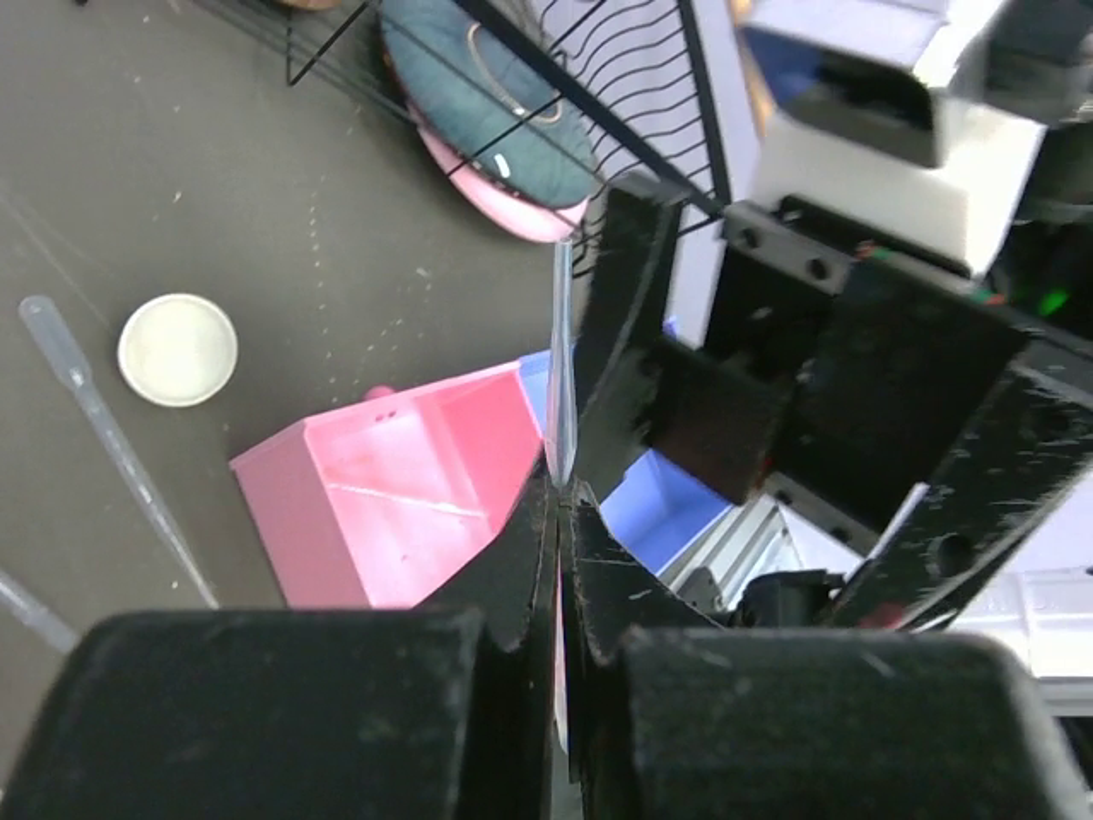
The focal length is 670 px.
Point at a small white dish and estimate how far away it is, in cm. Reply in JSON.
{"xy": [176, 345], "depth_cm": 31.3}
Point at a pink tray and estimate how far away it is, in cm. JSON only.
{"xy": [381, 494], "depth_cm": 38.4}
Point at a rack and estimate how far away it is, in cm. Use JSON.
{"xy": [624, 60], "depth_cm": 67.5}
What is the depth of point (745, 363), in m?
0.19
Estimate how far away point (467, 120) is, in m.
0.46
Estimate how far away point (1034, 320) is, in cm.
13.8
